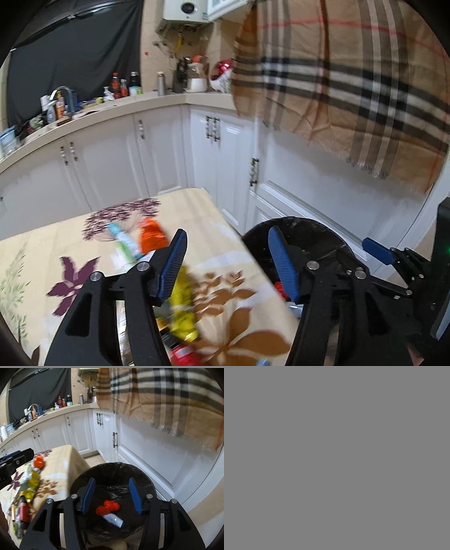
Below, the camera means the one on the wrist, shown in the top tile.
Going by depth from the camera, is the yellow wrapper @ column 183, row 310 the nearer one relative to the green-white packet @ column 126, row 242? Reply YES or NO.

YES

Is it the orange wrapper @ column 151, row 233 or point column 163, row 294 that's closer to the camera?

Point column 163, row 294 is nearer the lens.

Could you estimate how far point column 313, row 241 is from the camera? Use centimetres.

I'd estimate 37.5 centimetres.

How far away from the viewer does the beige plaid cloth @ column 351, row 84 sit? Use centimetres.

That's 22.7 centimetres.

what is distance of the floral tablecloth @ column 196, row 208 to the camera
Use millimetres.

The floral tablecloth @ column 196, row 208 sits about 305 millimetres away.

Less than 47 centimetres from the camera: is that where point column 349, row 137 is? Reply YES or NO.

YES

